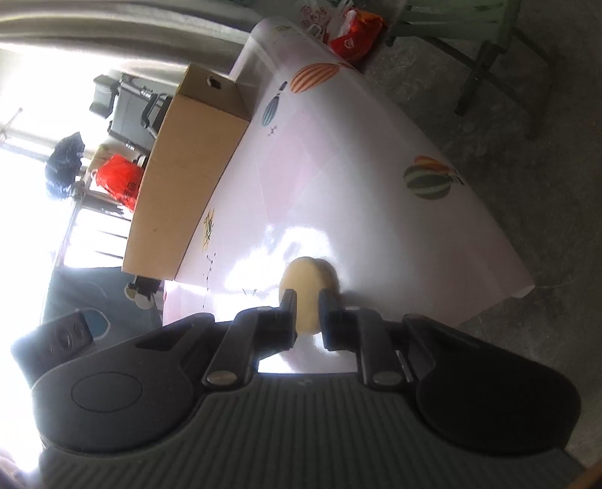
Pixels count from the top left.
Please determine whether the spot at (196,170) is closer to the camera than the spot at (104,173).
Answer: yes
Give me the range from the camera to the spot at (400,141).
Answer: It's roughly 194 millimetres from the lens.
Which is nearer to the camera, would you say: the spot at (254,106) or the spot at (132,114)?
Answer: The spot at (254,106) is nearer.
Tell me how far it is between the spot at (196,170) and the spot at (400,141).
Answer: I'd say 336 millimetres.
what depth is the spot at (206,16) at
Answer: About 756 millimetres.
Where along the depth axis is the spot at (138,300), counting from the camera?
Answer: Estimated at 1686 millimetres.
